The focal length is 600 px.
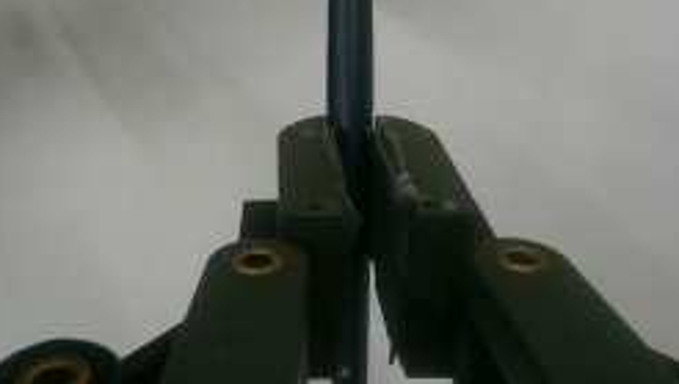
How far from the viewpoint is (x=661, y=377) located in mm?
55

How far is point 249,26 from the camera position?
0.249 metres

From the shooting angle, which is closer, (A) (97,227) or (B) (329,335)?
(B) (329,335)

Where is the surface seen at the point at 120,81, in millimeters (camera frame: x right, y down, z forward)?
(-94, -47, 250)

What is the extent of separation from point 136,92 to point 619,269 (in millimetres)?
188

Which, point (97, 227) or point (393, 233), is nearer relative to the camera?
point (393, 233)

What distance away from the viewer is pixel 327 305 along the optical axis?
0.076 meters

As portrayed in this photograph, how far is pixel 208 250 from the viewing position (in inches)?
7.62

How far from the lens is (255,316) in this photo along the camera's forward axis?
61 mm

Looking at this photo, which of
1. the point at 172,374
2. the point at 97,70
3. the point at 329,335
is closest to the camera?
the point at 172,374

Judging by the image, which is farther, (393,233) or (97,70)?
(97,70)

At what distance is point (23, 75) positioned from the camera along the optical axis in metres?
0.268

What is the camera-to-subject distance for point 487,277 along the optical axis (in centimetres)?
6.9

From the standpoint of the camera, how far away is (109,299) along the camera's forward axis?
19.2 centimetres

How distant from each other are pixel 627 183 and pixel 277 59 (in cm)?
13.2

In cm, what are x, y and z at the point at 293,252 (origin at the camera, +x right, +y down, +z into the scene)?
(-0.6, 0.7, 7.1)

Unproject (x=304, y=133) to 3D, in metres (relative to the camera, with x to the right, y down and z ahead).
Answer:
(-0.006, -0.009, 0.093)

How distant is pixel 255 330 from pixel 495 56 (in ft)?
0.569

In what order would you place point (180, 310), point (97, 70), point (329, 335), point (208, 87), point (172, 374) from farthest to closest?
point (97, 70), point (208, 87), point (180, 310), point (329, 335), point (172, 374)

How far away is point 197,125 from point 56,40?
10.7 cm

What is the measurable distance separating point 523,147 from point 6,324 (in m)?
0.178

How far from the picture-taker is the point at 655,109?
184 millimetres
